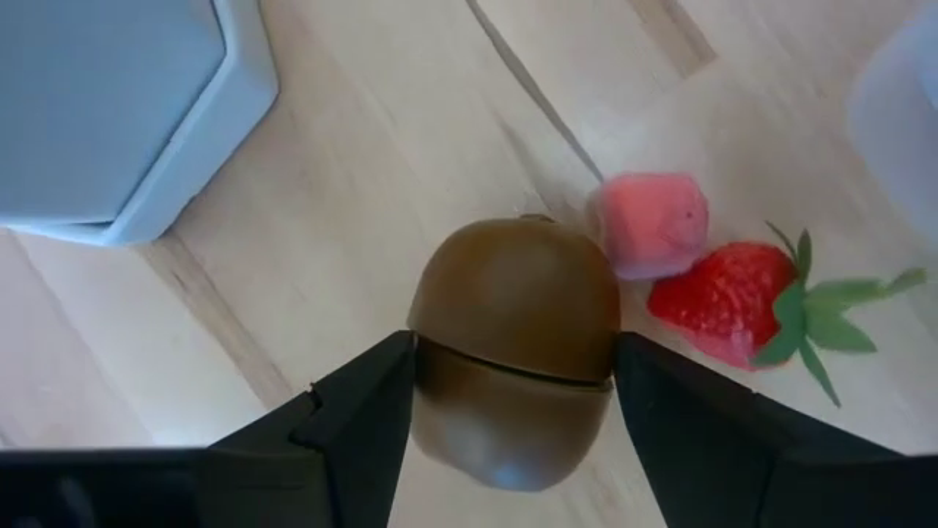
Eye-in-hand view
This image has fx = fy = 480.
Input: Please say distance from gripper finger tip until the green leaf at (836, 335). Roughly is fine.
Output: 7 centimeters
